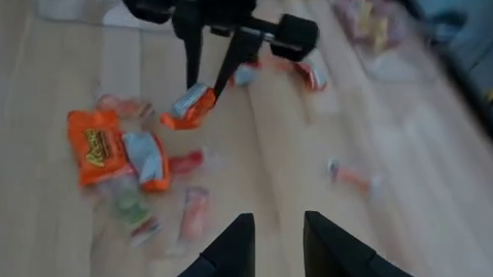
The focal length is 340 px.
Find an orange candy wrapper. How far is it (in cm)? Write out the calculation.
Pixel: (95, 128)
Endpoints: (73, 149), (120, 139)
Apparent size = sqrt((120 - 73)^2 + (149 - 139)^2) = 48 px
Physical size: about 4.6 cm
Distance from the camera = focal length * physical size / apparent size = 340 * 4.6 / 48 = 32.6 cm
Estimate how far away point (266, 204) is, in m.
0.366
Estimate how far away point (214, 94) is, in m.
0.323
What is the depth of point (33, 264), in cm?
28.1
